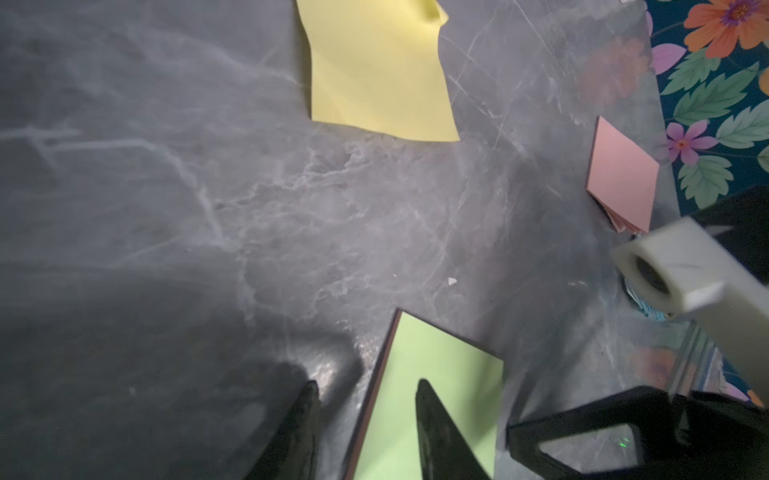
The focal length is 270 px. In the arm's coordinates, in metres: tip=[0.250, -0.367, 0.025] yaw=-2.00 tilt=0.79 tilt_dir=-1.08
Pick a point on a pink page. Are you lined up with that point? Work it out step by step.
Pink page: at (623, 169)
Spot straight below the gripper: (356, 383)
Gap right in the image ≈ 0.282 m
Gap up in the image ≈ 0.133 m
Image right, in the arm's axes = (cos(yaw), sin(yaw)) = (cos(-2.00), sin(-2.00)) = (-0.416, -0.909)
Image up, in the arm's axes = (-sin(yaw), cos(yaw)) = (0.909, -0.416)
Move = gap right × image right + gap up × image up = 0.282 × (-0.416, -0.909) + 0.133 × (0.909, -0.416) = (0.004, -0.312) m
Target = tip + move = (0.250, -0.367) + (0.004, -0.312) = (0.254, -0.679) m
Distance to move = √(0.004² + (-0.312)²) = 0.312 m
Lined up (within 0.02 m)? 0.312 ≥ 0.02, so no
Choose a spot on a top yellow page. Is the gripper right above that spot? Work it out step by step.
Top yellow page: at (380, 91)
Spot straight below the gripper: (356, 383)
Gap right in the image ≈ 0.008 m
Gap up in the image ≈ 0.115 m
Image right, in the arm's axes = (cos(yaw), sin(yaw)) = (cos(-2.00), sin(-2.00)) = (-0.416, -0.909)
Image up, in the arm's axes = (-sin(yaw), cos(yaw)) = (0.909, -0.416)
Move = gap right × image right + gap up × image up = 0.008 × (-0.416, -0.909) + 0.115 × (0.909, -0.416) = (0.101, -0.055) m
Target = tip + move = (0.250, -0.367) + (0.101, -0.055) = (0.351, -0.422) m
Distance to move = √(0.101² + (-0.055)²) = 0.115 m
Lined up (within 0.02 m)? 0.115 ≥ 0.02, so no
